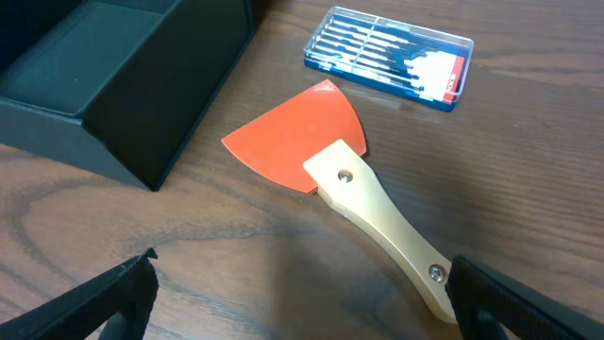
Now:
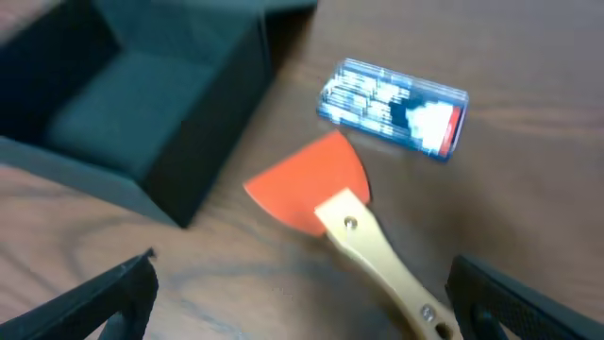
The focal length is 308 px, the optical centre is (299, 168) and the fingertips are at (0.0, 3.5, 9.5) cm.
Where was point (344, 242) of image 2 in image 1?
[338, 198]
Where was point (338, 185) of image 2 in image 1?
[330, 137]
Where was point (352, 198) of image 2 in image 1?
[346, 151]
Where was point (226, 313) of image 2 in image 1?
[202, 282]
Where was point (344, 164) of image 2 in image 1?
[337, 115]
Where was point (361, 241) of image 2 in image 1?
[357, 196]
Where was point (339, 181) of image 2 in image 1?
[331, 133]
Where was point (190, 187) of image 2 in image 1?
[157, 140]
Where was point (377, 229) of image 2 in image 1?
[374, 182]
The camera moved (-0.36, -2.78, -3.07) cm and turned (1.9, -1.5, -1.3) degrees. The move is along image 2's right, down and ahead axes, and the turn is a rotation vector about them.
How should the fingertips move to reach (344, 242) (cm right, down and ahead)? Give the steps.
Match in image 1: (338, 198)
Lens distortion: small
Without the rotation = (338, 198) rotated by (-1.9, 1.5, 1.3) degrees = (346, 209)
Shift in y = 209 - 242 = -33 px
Pixels from centre = 209 - 168 = 41 px
Depth = (focal length × move down - pixels from centre × move ahead) / shift = (308 × (-2.78) - 41 × (-3.07)) / (-33) = (-856.24 - (-125.87)) / (-33) = -730.37 / (-33) = 22.1 cm
Right of the camera = (x - centre x) × depth / focal length = (344 - 299) × 22.1 / 308 = 3.2 cm
Down from the camera = (y - centre y) × depth / focal length = (242 - 168) × 22.1 / 308 = 5.3 cm
From the fingertips = (right, down, depth) - fingertips = (3.2, 5.3, 22.1) - (0.0, 3.5, 9.5) = (3.2, 1.8, 12.6) cm
Between the fingers? no
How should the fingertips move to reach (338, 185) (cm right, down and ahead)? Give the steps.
Match in image 1: (330, 137)
Lens distortion: small
Without the rotation = (330, 137) rotated by (-1.9, 1.5, 1.3) degrees = (339, 148)
Shift in y = 148 - 185 = -37 px
Pixels from centre = 148 - 168 = -20 px
Depth = (focal length × move down - pixels from centre × move ahead) / shift = (308 × (-2.78) - (-20) × (-3.07)) / (-37) = (-856.24 - 61.4) / (-37) = -917.64 / (-37) = 24.8 cm
Right of the camera = (x - centre x) × depth / focal length = (338 - 299) × 24.8 / 308 = 3.1 cm
Down from the camera = (y - centre y) × depth / focal length = (185 - 168) × 24.8 / 308 = 1.4 cm
From the fingertips = (right, down, depth) - fingertips = (3.1, 1.4, 24.8) - (0.0, 3.5, 9.5) = (3.1, -2.1, 15.3) cm
Between the fingers? no
